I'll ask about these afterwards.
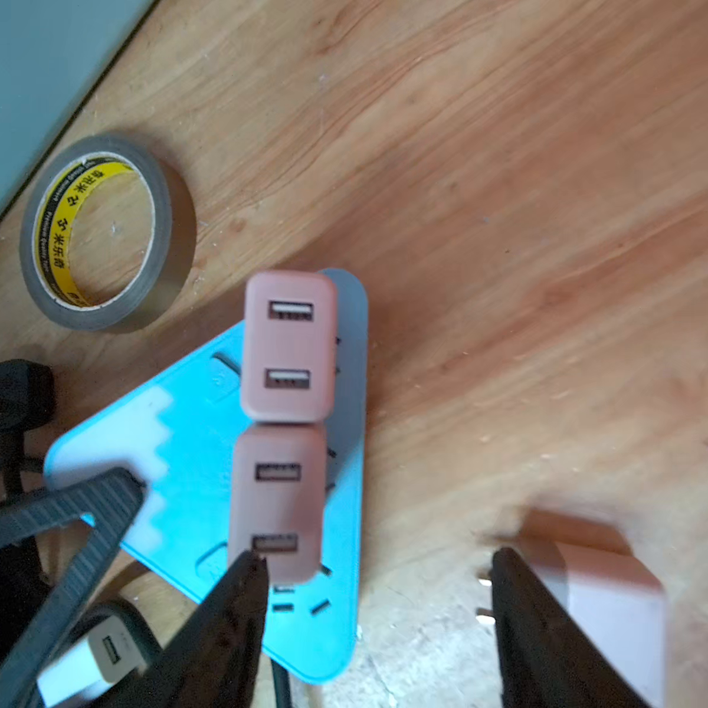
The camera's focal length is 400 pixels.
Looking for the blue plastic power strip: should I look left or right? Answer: Left.
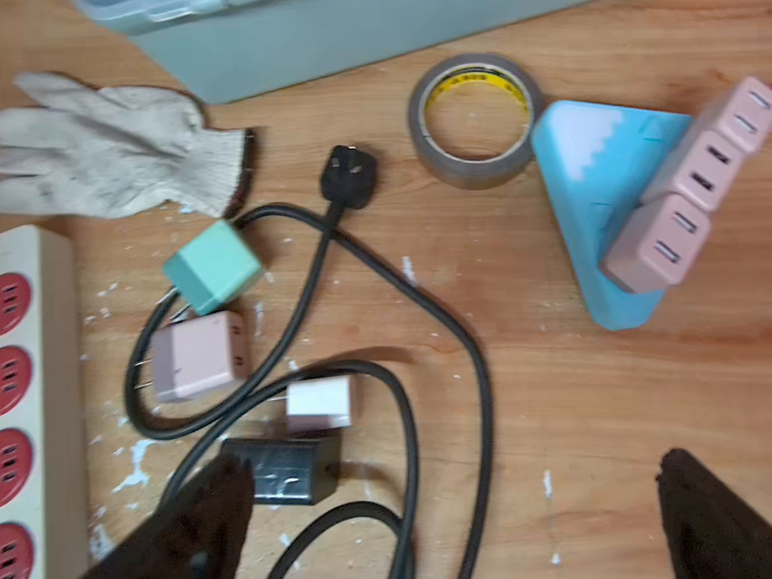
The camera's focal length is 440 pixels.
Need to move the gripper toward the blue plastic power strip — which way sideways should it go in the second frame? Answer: Right.
